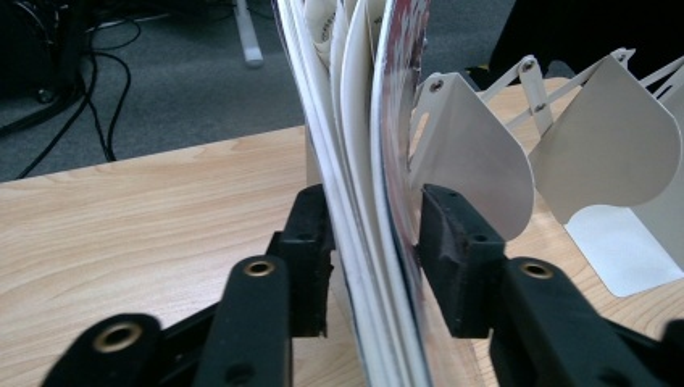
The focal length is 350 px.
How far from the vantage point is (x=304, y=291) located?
0.252 ft

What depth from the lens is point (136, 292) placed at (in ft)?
0.926

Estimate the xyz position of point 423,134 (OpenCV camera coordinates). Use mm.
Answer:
(60, -45, 261)

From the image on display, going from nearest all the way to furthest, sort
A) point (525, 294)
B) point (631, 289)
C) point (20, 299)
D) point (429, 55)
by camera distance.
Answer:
point (525, 294) → point (20, 299) → point (631, 289) → point (429, 55)

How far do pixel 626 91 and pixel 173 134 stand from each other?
1229mm

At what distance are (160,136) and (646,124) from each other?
1262 millimetres

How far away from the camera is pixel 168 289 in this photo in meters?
0.285

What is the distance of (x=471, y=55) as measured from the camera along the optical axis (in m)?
1.617

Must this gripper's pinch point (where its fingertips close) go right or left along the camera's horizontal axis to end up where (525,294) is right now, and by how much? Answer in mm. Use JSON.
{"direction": "right", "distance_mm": 23}

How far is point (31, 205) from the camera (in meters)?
0.317

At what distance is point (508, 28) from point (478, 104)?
1.391 meters

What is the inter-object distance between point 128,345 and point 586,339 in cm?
6.9

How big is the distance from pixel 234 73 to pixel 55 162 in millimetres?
674

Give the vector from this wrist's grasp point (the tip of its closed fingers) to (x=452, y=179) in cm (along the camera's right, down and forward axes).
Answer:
(7.3, -1.8, 15.0)

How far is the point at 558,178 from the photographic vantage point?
1.058ft

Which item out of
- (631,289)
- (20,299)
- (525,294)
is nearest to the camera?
(525,294)

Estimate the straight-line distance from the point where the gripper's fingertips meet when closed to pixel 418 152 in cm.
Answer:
17.5

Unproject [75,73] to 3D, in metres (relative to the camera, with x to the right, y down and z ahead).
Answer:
(-0.952, -0.431, 1.236)

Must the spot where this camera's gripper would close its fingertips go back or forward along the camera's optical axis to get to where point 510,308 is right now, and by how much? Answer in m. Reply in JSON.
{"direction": "back", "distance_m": 0.047}

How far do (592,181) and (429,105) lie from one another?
166 mm

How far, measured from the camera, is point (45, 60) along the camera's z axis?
112.0cm

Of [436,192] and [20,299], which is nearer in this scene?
[436,192]

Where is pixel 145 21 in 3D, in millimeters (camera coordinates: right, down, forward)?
(-863, -759, 1527)

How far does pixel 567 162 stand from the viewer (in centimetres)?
30.9

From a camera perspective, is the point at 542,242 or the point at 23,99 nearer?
the point at 542,242

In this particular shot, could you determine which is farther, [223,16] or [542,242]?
[223,16]

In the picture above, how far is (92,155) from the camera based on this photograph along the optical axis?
43.85 inches
